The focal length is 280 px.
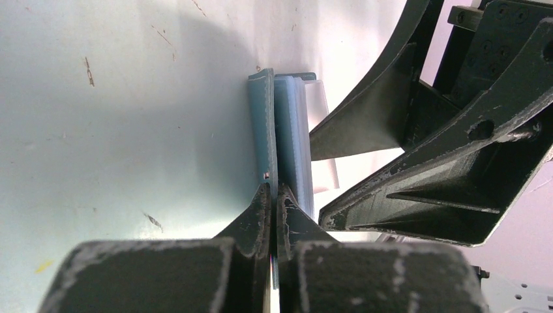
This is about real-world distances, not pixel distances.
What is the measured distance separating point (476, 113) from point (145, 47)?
0.475ft

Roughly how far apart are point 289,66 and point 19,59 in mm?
164

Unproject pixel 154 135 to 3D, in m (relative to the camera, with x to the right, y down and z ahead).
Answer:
(-0.059, -0.011, 0.133)

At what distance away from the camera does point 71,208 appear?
10.7cm

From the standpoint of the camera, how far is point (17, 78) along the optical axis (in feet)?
0.303

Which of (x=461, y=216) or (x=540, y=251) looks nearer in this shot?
(x=461, y=216)

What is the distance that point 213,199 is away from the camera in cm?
16.7

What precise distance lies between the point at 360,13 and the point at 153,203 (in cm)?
32.2

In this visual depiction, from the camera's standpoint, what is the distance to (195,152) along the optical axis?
15.3cm

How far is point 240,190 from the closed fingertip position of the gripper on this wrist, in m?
0.043

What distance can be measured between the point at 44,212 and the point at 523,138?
7.38 inches

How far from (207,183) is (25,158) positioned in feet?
0.270

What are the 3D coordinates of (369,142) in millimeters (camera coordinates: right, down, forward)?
(63, -10, 194)

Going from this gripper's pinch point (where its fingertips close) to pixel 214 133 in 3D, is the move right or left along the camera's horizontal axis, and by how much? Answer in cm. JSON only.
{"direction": "left", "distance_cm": 3.5}

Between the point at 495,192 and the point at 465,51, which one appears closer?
the point at 495,192

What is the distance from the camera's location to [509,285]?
0.355 metres

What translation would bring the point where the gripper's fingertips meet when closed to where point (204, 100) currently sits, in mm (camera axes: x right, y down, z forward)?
(-39, -49, 6)

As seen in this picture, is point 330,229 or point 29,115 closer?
point 29,115

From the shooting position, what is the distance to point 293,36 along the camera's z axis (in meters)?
0.222

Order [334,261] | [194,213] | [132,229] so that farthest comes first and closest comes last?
[194,213]
[132,229]
[334,261]

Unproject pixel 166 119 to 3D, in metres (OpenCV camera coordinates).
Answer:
(-0.055, -0.019, 0.138)

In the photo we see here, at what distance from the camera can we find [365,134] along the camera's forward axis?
18.9cm

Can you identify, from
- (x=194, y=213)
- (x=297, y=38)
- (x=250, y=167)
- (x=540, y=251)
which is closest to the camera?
(x=194, y=213)

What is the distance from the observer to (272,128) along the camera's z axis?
4.78 inches

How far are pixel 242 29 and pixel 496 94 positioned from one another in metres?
0.139

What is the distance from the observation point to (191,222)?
155mm

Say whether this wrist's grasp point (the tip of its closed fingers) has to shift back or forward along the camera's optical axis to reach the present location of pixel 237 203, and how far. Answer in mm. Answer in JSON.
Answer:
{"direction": "forward", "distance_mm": 34}
